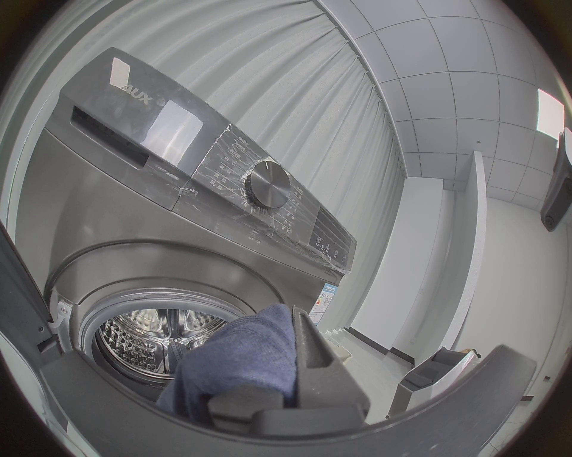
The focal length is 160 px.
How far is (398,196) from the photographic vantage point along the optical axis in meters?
2.223

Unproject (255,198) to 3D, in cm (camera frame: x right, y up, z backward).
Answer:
(-3.4, 3.2, -16.8)

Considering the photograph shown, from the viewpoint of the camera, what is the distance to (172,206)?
0.437 ft

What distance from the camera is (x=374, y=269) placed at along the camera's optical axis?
2029 mm

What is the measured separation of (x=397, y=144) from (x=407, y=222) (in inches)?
48.75

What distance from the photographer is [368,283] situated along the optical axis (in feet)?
6.603

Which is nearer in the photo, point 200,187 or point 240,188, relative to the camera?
point 200,187

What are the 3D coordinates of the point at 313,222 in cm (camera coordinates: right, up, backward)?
(4.4, 0.8, -25.3)

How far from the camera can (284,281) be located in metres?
0.243

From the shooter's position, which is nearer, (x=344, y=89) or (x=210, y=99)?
(x=210, y=99)

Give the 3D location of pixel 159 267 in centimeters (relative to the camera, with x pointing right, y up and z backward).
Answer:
(-14.5, -4.6, -14.4)

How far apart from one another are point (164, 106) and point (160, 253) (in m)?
0.157

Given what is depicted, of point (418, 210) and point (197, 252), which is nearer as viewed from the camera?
point (197, 252)

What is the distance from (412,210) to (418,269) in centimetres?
97.0

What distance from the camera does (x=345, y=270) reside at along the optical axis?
0.337 meters

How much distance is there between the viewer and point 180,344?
0.399 m

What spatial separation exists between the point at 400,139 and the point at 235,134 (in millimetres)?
2759

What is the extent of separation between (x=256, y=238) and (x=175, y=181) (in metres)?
0.115

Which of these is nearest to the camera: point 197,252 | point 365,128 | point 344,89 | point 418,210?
point 197,252

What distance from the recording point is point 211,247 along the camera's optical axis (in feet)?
0.545

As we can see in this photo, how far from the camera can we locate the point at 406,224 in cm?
209.1

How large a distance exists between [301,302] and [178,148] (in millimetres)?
304

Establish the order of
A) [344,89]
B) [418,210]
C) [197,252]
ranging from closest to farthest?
1. [197,252]
2. [344,89]
3. [418,210]
